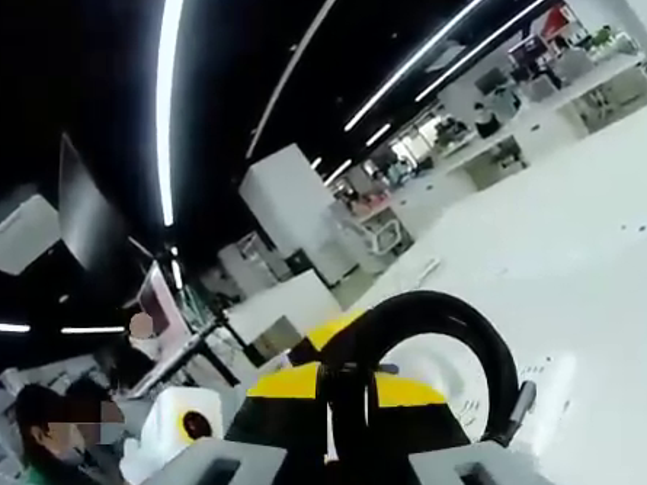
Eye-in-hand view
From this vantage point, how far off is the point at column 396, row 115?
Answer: 500 cm
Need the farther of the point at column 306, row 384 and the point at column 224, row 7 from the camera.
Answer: The point at column 224, row 7
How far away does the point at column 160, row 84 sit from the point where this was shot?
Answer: 194 cm
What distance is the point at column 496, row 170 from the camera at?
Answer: 273 cm
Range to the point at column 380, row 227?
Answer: 355 cm
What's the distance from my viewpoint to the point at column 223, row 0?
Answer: 178 cm
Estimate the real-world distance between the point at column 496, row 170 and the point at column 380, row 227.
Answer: 148 cm
